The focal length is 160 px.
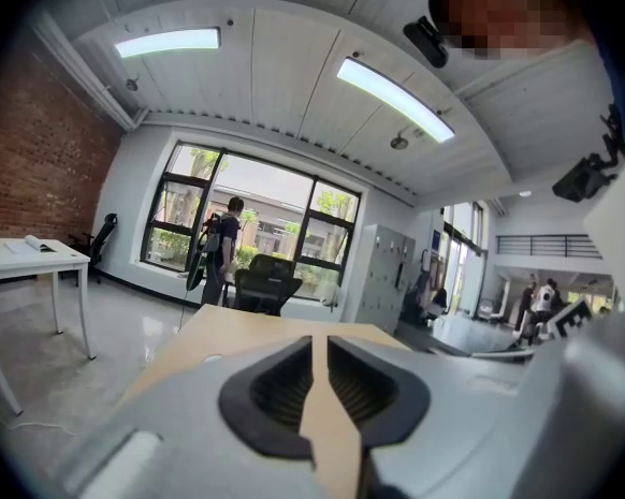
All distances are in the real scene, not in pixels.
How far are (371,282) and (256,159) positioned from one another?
8.523 feet

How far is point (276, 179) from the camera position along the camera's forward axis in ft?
8.18

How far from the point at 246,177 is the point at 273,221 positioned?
0.84 meters

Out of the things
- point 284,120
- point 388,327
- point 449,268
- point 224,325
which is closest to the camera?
point 224,325

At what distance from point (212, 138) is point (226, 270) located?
2029 mm

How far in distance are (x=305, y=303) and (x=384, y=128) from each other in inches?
101.90

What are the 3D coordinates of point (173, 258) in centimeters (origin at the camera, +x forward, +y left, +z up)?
(203.3, 214.7, -11.0)

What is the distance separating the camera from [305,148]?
2188 mm

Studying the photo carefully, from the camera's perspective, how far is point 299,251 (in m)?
2.53

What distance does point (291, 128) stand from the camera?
194.9 centimetres

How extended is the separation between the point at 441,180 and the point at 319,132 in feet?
6.59

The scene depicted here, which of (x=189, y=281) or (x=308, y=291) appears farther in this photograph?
(x=308, y=291)

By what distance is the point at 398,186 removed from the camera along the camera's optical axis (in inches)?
105.11

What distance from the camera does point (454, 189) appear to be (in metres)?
2.03

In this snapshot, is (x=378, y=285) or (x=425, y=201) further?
(x=425, y=201)

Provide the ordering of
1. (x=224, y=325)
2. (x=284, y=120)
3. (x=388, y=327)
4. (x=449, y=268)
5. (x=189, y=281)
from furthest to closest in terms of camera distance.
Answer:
1. (x=449, y=268)
2. (x=388, y=327)
3. (x=284, y=120)
4. (x=189, y=281)
5. (x=224, y=325)

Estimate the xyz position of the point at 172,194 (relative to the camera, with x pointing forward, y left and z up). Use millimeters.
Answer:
(2005, 2195, 887)

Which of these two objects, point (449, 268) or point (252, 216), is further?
point (449, 268)

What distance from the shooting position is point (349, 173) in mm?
2461

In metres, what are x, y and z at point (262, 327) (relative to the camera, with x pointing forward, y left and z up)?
(0.614, 0.210, -0.328)

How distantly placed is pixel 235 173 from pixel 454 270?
18.946 ft

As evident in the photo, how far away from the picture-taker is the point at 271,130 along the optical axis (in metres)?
2.04

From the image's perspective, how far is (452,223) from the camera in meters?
3.52
